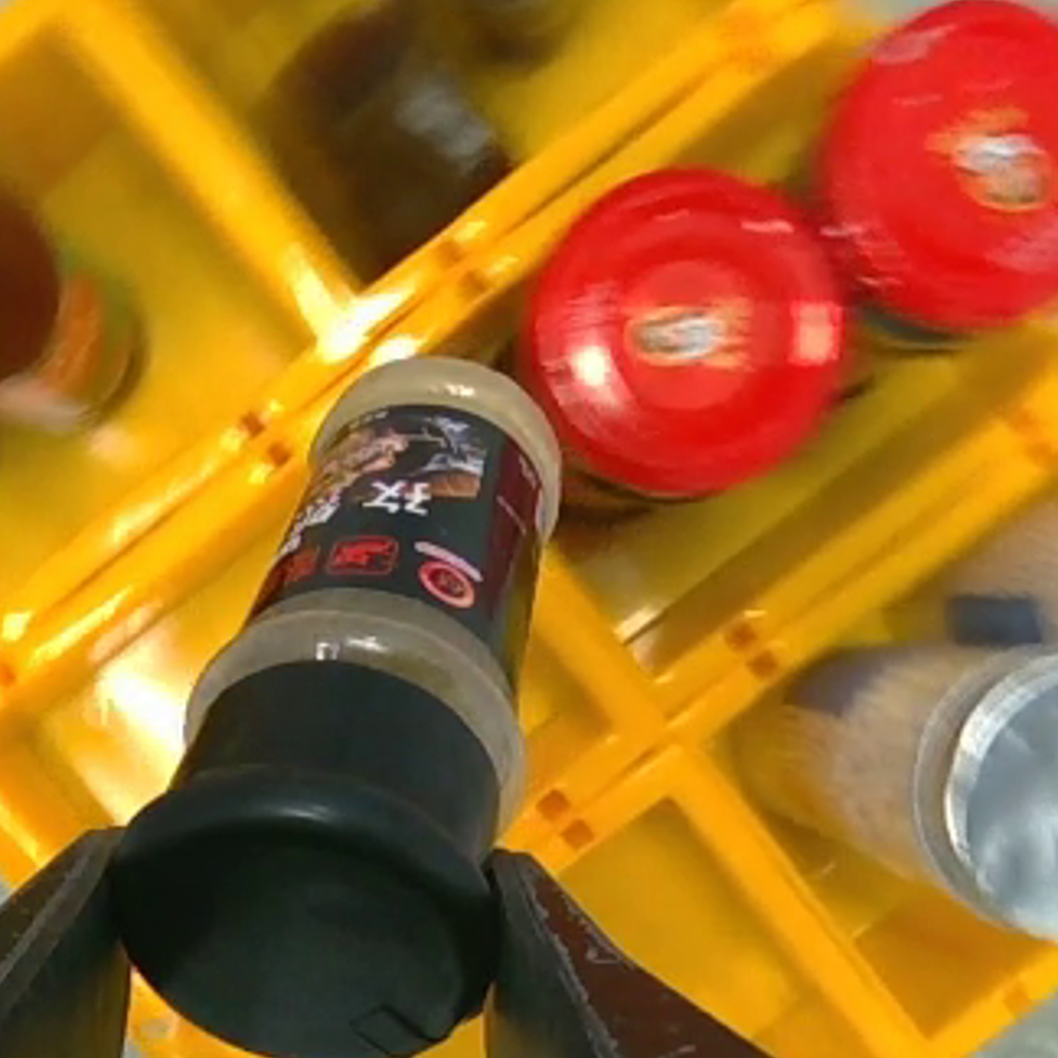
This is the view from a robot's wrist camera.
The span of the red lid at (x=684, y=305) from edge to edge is 6 cm.
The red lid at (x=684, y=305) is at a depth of 26 cm.
